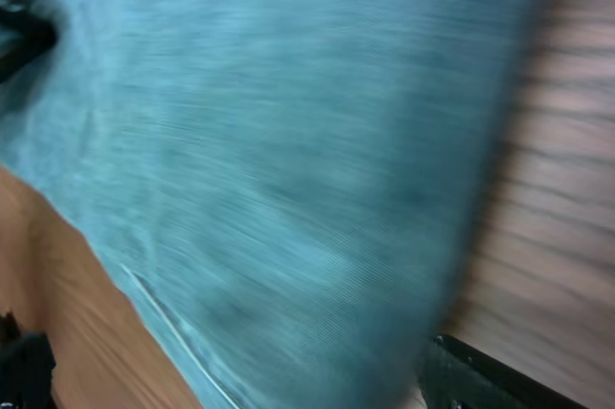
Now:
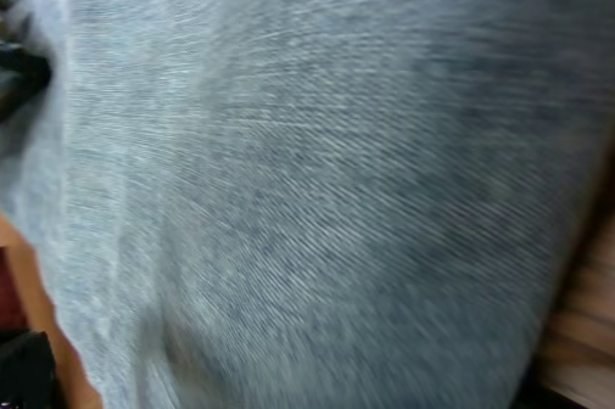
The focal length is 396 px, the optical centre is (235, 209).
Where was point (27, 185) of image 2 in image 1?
[34, 136]
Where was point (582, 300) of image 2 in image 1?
[496, 170]
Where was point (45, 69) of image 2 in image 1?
[50, 32]
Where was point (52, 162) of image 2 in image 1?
[62, 113]
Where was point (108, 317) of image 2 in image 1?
[146, 220]
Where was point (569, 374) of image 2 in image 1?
[487, 220]
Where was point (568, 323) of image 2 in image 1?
[488, 187]
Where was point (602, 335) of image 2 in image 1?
[506, 190]
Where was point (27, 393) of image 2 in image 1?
on the gripper
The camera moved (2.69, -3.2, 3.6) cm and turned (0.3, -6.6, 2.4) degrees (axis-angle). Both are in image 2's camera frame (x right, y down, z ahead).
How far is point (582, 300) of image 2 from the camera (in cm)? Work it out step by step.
Match in image 1: (496, 170)
Lens distortion: small
With the camera's turn undone = (496, 170) rotated by (-0.3, 6.6, -2.4) degrees = (565, 156)
Parallax in y = 156 - 300 = -144 px
Pixels from centre = 156 - 209 = -53 px
Depth = (focal length × move down - pixels from centre × move ahead) / parallax = (396 × (-3.2) - (-53) × 3.6) / (-144) = (-1267.2 - (-190.8)) / (-144) = -1076.4 / (-144) = 7.5 cm
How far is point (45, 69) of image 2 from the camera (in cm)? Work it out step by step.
Match in image 1: (50, 32)
Lens distortion: small
With the camera's turn undone = (50, 32) rotated by (-0.3, 6.6, -2.4) degrees = (97, 49)
Parallax in x = 97 - 45 = 52 px
Pixels from centre = 97 - 235 = -138 px
Depth = (focal length × move right - pixels from centre × move ahead) / parallax = (396 × 2.69 - (-138) × 3.6) / 52 = (1065.24 - (-496.8)) / 52 = 1562.04 / 52 = 30.0 cm
